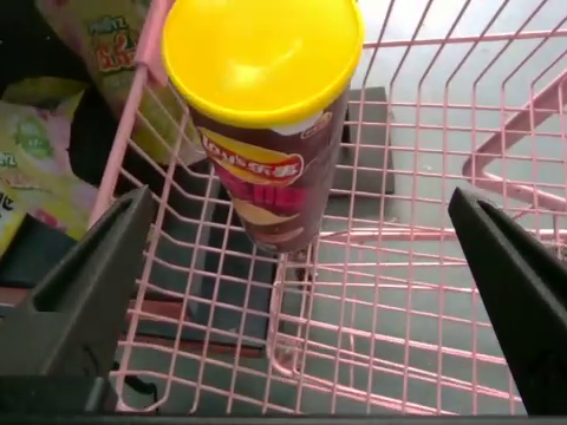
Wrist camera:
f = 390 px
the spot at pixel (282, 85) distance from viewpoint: 12.6 centimeters
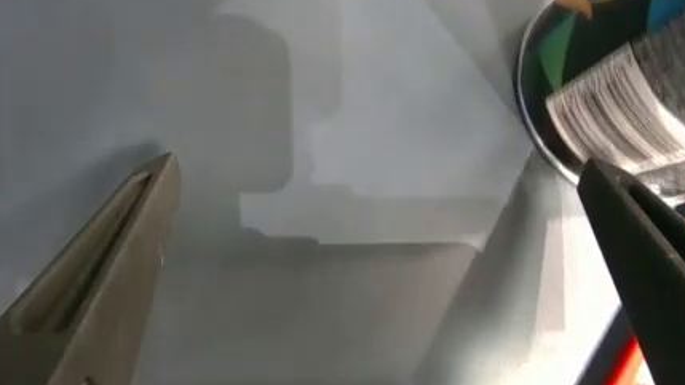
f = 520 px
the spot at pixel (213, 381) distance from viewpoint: 12.6 centimeters
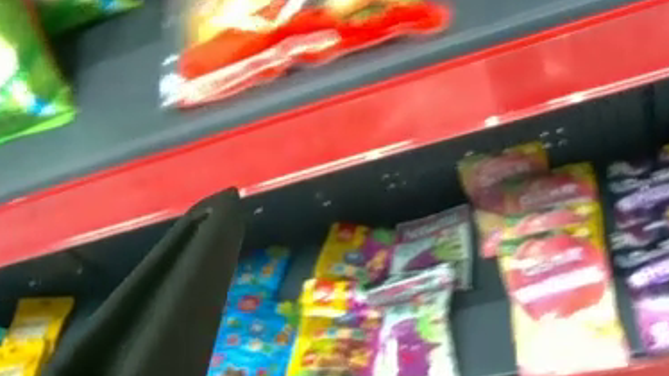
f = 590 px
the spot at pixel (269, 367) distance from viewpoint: 71.6 centimeters
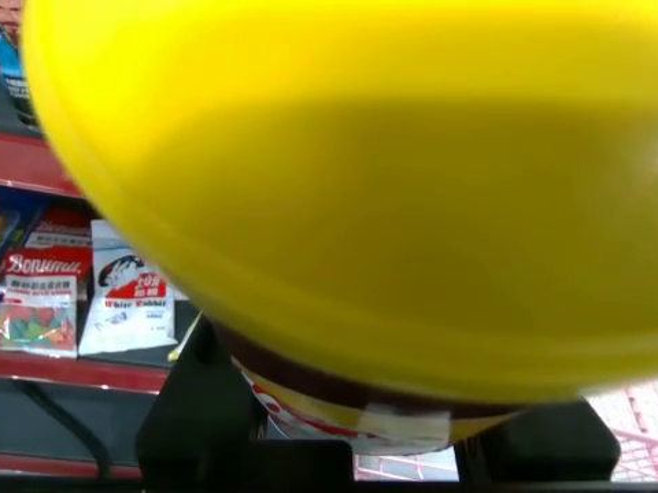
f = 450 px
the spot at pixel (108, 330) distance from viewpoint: 65.5 centimeters
